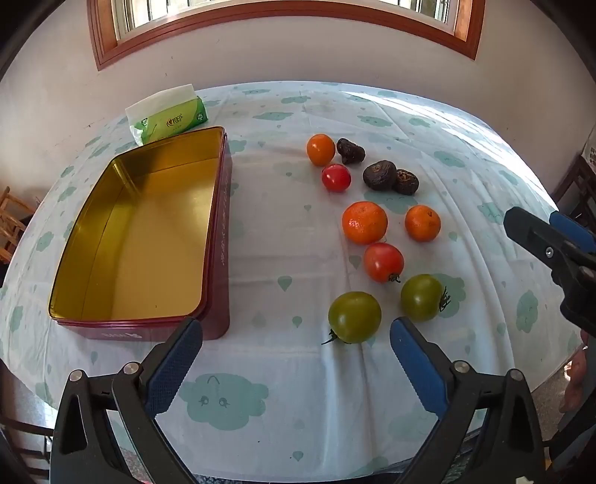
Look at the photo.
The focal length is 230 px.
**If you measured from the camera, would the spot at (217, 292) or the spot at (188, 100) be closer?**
spot at (217, 292)

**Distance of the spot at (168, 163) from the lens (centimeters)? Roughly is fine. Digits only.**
27

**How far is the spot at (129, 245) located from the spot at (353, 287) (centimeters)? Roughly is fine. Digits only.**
23

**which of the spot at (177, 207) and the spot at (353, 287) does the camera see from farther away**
spot at (177, 207)

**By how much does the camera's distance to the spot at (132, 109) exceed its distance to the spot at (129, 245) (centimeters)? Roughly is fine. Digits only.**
5

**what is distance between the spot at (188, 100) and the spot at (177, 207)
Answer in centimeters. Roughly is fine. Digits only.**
23

